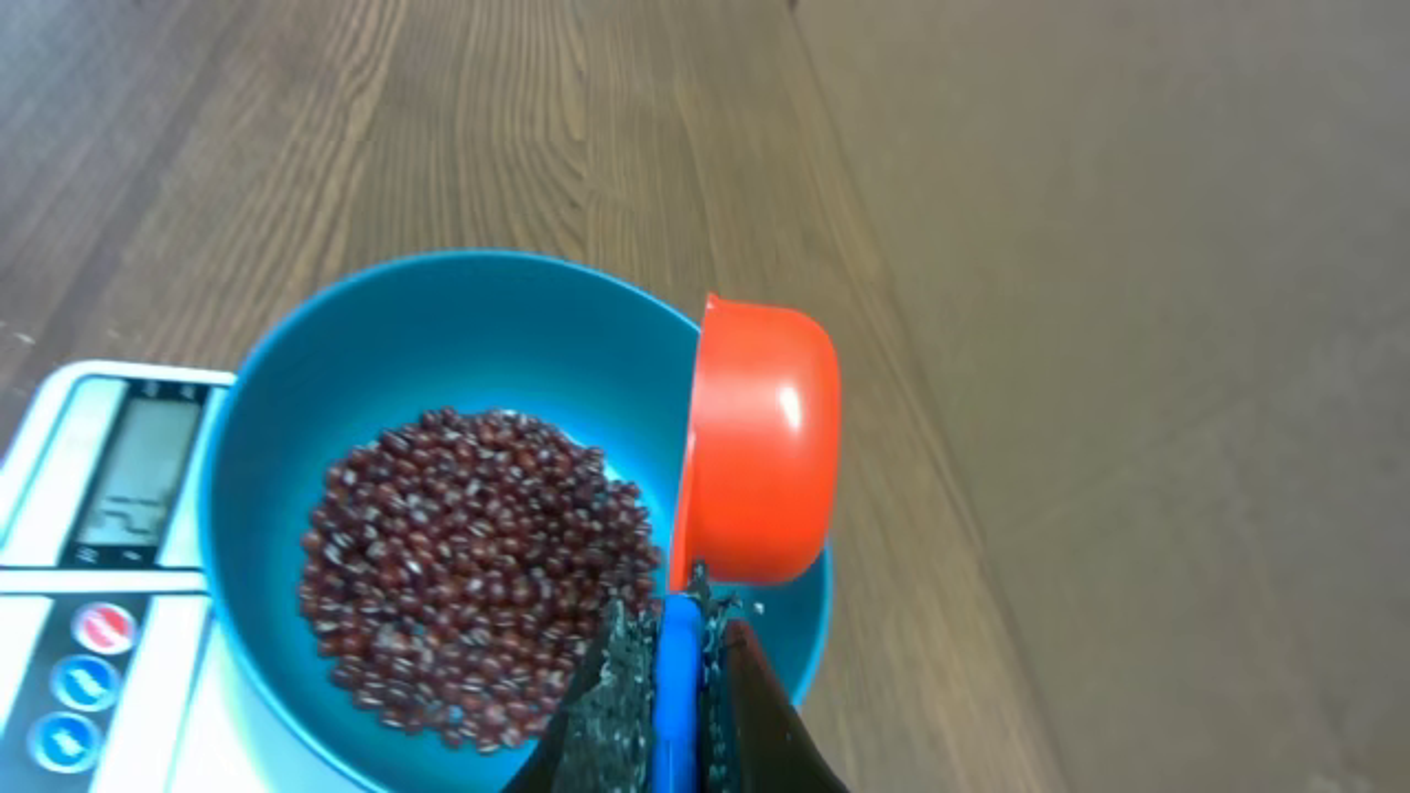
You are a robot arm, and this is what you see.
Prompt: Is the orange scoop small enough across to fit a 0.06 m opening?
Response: yes

